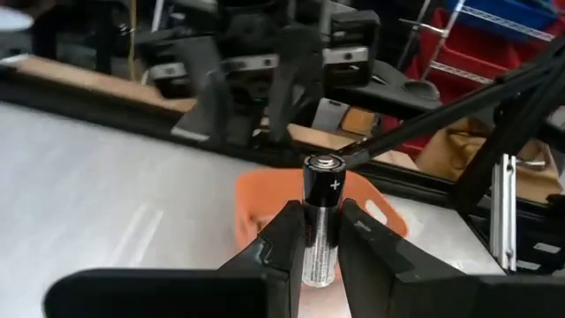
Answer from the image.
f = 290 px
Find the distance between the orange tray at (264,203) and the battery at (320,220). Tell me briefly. Somewhere around 20.5 centimeters.
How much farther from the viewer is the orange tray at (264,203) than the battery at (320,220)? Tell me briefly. I'd say 20.1 centimeters.
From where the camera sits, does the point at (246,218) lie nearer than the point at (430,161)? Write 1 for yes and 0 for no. 1
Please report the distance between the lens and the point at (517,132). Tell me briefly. Estimated at 37.1 centimeters.
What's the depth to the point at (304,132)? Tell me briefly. About 51.8 centimeters from the camera.
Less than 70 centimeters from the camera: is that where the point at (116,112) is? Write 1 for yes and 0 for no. 1
